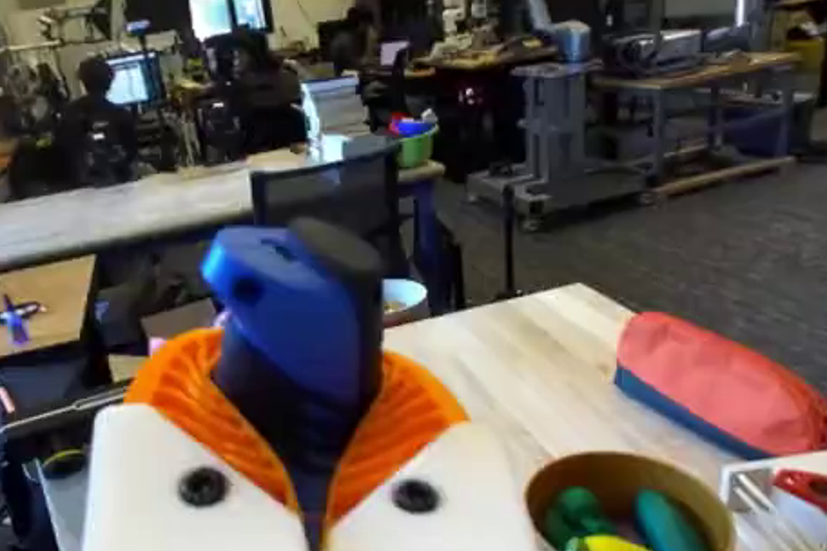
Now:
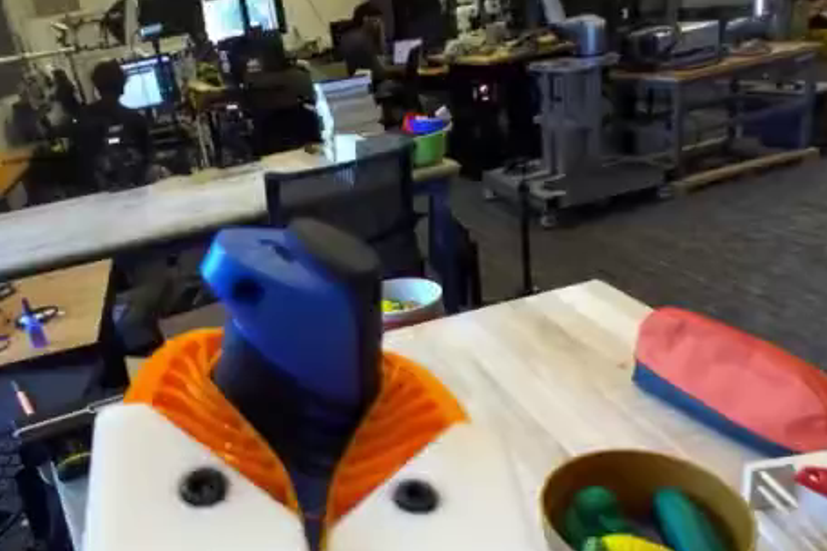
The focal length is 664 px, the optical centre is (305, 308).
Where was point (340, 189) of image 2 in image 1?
[326, 189]
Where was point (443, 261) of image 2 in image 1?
[427, 263]
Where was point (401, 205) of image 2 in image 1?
[386, 206]
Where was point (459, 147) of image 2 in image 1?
[444, 150]
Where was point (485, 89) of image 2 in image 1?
[470, 93]
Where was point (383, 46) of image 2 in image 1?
[370, 47]
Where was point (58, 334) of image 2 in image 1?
[40, 330]
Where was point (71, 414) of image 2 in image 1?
[58, 411]
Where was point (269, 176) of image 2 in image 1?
[255, 175]
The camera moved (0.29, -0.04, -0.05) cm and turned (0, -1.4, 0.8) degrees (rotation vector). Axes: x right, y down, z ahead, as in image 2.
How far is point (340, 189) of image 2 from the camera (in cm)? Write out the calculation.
Same point in image 1: (326, 189)
Lens distortion: small
With the camera's turn undone = (326, 189) rotated by (0, 1.4, -0.8) degrees = (341, 188)
Disparity in x = 341 - 340 = 1 px, too small to triangulate
Depth ≈ 197.6 cm
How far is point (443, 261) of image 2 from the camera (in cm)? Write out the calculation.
Same point in image 1: (427, 263)
Lens distortion: small
With the camera's turn undone = (427, 263) rotated by (0, 1.4, -0.8) degrees = (443, 261)
Disparity in x = 443 - 443 = 0 px, too small to triangulate
Depth ≈ 248.0 cm
